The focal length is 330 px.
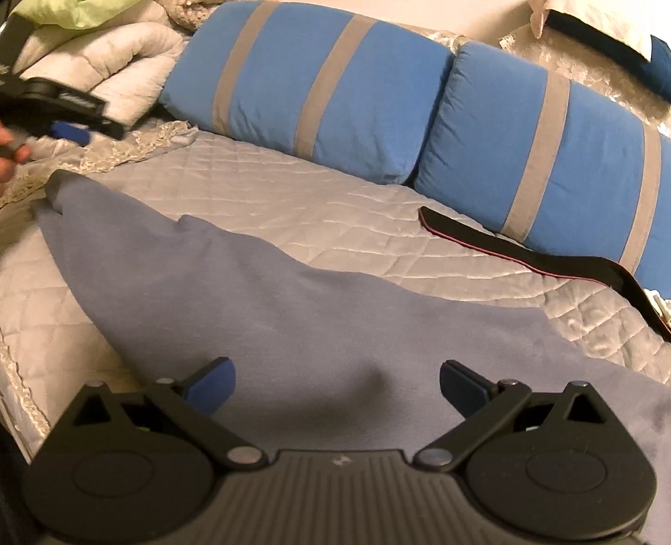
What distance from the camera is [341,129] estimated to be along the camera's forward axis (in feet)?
1.705

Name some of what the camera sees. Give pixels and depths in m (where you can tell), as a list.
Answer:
- black strap (537, 254): 0.419 m
- green cloth (100, 5)
- blue-grey garment (297, 319): 0.206 m
- quilted grey bedcover (297, 197): 0.425 m

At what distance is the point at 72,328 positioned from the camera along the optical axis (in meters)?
0.172

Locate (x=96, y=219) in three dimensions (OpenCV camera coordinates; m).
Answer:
(-0.215, -0.049, 0.231)

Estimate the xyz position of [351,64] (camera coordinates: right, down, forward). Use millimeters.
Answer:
(28, -369, 490)

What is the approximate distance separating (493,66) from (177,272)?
558 millimetres

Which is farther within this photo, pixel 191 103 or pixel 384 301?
pixel 191 103

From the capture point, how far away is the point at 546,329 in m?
0.238

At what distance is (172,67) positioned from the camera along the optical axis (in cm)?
54.8

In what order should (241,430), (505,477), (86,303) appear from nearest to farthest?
(505,477) < (241,430) < (86,303)

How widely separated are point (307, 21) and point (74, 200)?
1.729 feet

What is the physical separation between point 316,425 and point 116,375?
12.4cm

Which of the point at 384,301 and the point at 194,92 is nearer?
the point at 384,301

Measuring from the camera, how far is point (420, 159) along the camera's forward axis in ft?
1.727

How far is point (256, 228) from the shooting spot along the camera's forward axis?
33.1 cm

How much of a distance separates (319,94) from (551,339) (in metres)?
0.515

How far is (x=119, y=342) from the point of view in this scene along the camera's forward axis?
0.533 ft

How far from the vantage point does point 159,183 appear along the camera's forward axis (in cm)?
40.5
